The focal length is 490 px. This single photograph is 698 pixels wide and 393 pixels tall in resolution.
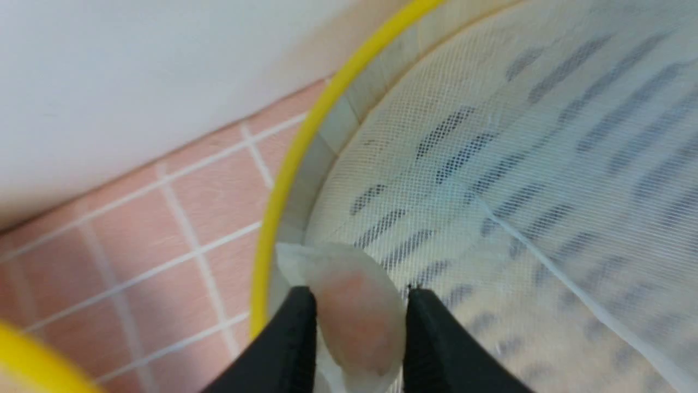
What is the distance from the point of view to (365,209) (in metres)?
0.18

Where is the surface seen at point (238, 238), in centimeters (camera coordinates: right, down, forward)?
(-5.3, 1.7, 22.9)

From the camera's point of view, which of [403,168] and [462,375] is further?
[403,168]

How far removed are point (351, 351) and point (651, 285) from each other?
11.3cm

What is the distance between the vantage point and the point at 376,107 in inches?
6.75

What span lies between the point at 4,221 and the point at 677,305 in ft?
0.94

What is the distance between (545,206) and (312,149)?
0.08 meters

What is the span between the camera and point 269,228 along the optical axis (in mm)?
159

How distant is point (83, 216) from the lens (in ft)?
0.79

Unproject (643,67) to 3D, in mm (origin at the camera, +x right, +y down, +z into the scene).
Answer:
(97, -45, 165)

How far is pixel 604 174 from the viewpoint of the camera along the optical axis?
169mm

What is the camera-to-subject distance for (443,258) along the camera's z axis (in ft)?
0.58

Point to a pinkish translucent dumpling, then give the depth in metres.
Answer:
[354, 322], 0.118 metres

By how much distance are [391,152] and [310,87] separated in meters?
0.08

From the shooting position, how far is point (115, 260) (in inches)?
9.26

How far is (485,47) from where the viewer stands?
6.61 inches

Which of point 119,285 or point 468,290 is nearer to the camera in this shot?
point 468,290

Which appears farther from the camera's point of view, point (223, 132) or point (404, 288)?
point (223, 132)
